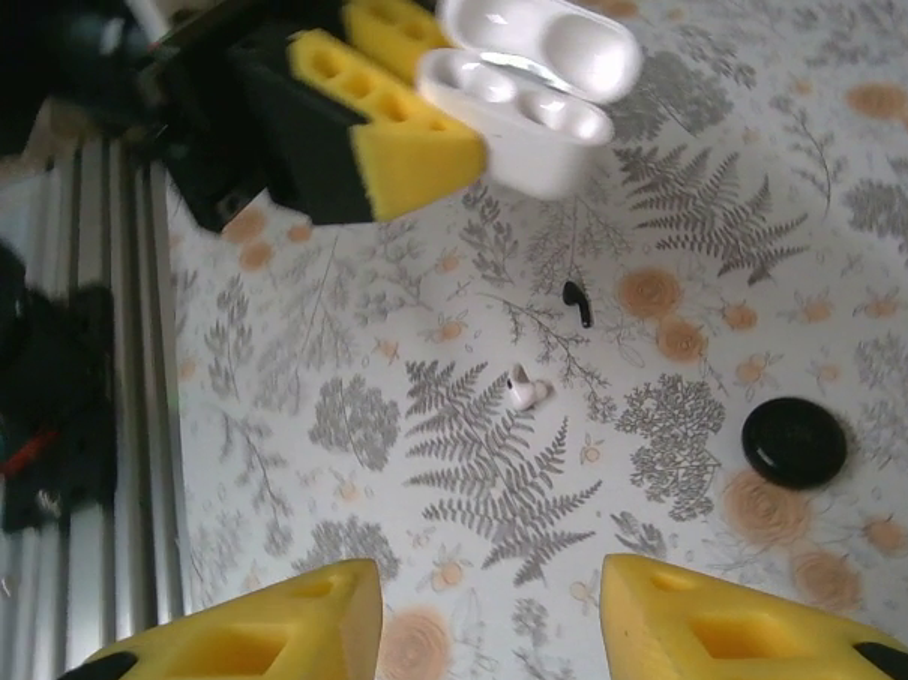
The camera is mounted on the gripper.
If a push sent the flat black round disc sliding toward the tiny black earbud @ [580, 305], which direction would it head from the camera's viewpoint, right or left? left
Starting your eye at the flat black round disc in the image and moving it to the tiny black earbud @ [580, 305], does your gaze move right or left? left
Viewing this photo on a small screen that starts at the top and scrolls down, which of the flat black round disc or the tiny black earbud @ [580, 305] comes into view last? the flat black round disc
With y growing downward, would a filter keeping objects whose y is greater than the y of the flat black round disc keep the tiny black earbud @ [580, 305]? no
